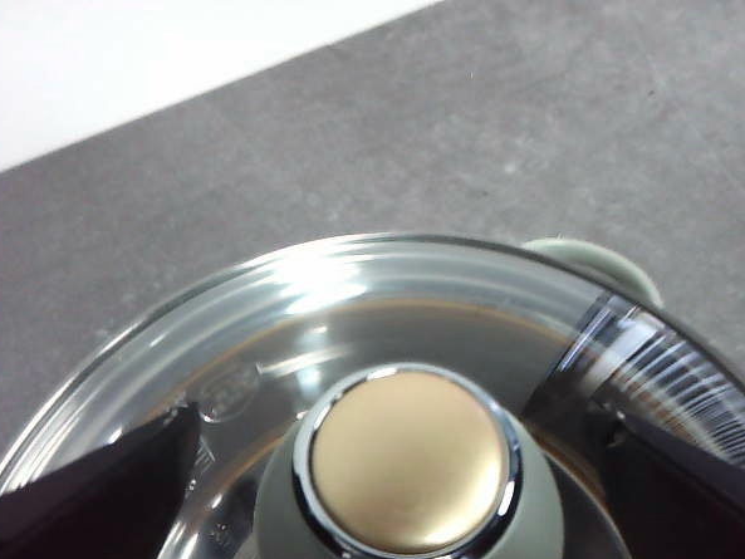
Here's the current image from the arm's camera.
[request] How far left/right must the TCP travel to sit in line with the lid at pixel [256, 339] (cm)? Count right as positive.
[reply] -5.0
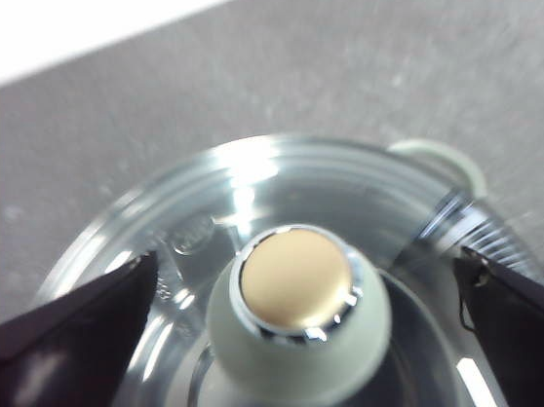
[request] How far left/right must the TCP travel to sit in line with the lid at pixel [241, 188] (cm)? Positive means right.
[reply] -3.8
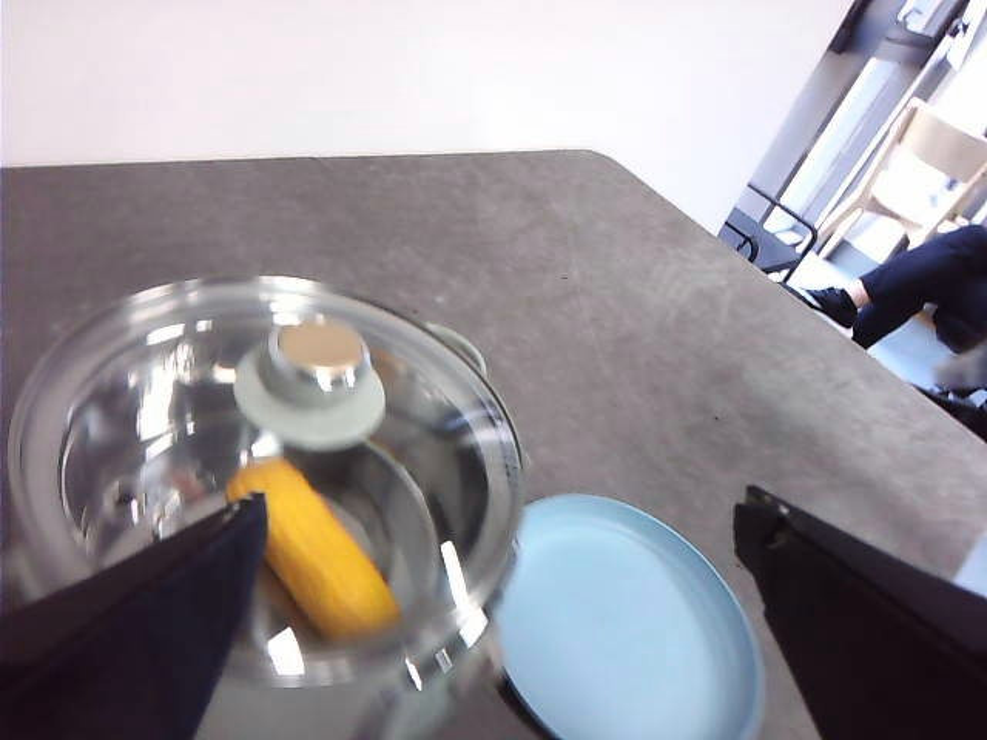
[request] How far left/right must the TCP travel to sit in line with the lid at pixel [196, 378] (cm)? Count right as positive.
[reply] -16.8
